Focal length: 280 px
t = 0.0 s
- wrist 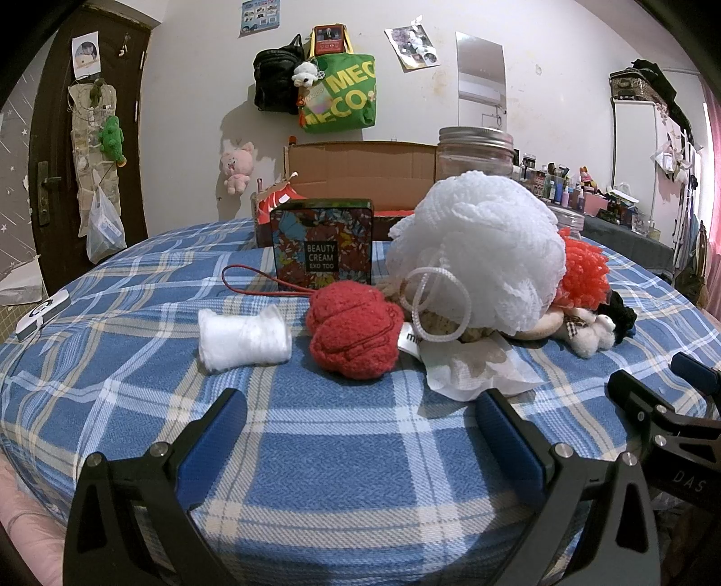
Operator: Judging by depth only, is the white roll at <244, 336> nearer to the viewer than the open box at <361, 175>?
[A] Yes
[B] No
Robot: [A] Yes
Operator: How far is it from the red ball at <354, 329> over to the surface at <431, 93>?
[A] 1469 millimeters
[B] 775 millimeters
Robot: [A] 1469 millimeters
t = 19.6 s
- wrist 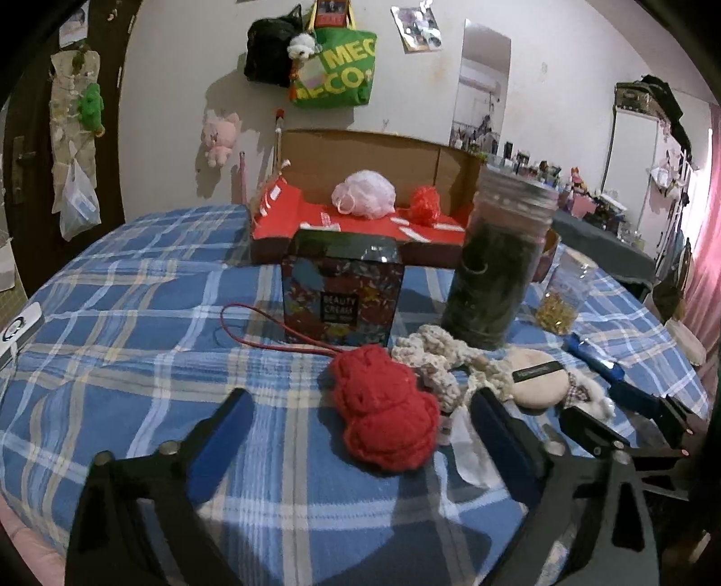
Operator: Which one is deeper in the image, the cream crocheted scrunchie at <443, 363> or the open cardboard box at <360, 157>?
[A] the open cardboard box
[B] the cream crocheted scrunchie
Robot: [A] the open cardboard box
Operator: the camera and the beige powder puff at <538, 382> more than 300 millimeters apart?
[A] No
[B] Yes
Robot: [A] No
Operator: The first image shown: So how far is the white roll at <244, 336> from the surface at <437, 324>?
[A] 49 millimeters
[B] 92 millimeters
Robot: [B] 92 millimeters
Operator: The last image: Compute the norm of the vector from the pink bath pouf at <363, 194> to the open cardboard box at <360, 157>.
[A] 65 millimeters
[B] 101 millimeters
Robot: [B] 101 millimeters
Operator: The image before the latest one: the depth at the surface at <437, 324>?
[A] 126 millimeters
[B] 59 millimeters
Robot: [A] 126 millimeters
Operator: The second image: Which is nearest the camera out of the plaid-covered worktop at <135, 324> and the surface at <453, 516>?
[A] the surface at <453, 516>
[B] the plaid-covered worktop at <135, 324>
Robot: [A] the surface at <453, 516>
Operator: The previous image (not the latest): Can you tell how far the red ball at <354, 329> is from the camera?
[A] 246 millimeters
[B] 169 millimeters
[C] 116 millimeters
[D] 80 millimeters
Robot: [C] 116 millimeters
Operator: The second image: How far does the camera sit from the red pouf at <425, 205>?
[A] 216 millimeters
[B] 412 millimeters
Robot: [B] 412 millimeters
